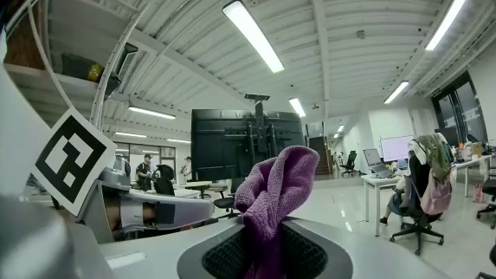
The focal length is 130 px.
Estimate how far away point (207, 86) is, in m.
2.588
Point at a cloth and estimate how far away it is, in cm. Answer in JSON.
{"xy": [272, 207], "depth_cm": 9.4}
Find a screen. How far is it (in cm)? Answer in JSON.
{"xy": [245, 138], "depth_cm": 116.7}
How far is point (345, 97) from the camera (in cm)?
323.2
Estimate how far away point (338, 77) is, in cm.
253.3
